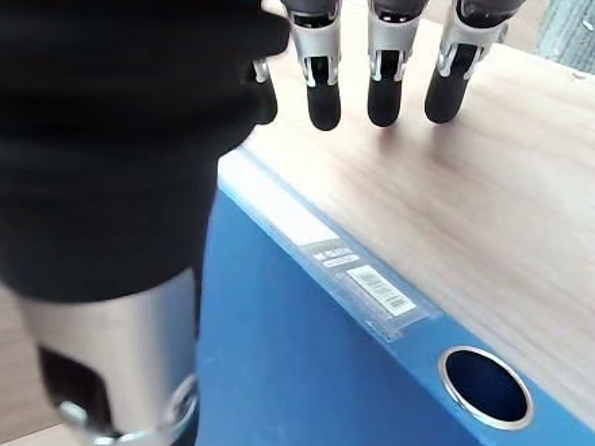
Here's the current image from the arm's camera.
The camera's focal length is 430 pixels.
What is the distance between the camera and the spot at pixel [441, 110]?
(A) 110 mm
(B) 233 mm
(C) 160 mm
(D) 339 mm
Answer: (C)
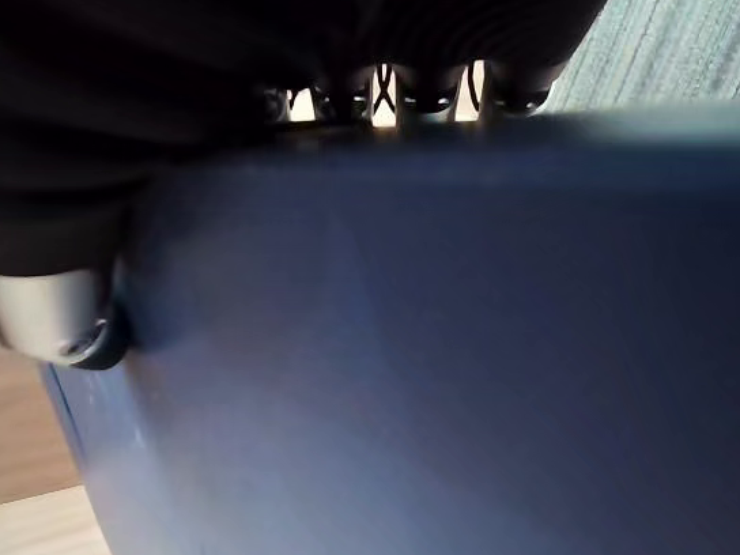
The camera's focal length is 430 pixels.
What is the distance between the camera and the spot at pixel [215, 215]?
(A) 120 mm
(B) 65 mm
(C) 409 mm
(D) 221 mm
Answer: (B)
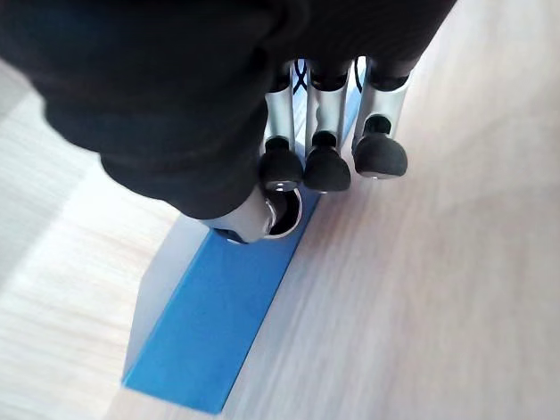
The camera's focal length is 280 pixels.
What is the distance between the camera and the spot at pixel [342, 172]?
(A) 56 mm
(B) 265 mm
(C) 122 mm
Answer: (C)
